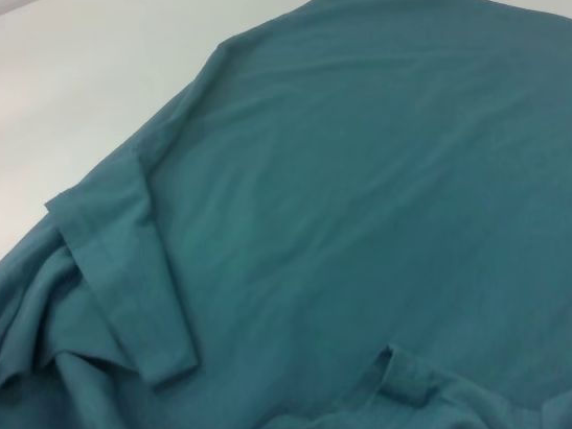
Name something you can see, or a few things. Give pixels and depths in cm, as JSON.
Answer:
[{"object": "folded sleeve", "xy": [121, 279], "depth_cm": 40.5}, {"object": "shirt", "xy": [388, 173], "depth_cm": 47.2}]

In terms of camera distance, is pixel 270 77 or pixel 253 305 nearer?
pixel 253 305

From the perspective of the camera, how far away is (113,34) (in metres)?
0.743

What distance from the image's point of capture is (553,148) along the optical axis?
1.549 ft

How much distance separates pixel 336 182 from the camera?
470 mm

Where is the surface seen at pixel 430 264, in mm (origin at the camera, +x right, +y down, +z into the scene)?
(90, 31, 396)

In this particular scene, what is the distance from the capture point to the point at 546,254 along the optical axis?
1.288 feet

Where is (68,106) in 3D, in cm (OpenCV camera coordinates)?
(-21.2, -10.5, 61.9)

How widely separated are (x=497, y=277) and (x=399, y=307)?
0.063m

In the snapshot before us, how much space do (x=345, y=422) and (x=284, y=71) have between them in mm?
385

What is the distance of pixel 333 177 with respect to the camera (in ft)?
1.556

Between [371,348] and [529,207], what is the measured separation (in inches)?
6.19

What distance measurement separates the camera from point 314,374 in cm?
34.5

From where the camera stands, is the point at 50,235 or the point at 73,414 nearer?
the point at 73,414

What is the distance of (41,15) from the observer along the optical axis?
32.20 inches

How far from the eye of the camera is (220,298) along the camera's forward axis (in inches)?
15.48

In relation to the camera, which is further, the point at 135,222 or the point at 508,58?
the point at 508,58

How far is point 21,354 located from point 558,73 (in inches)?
18.63
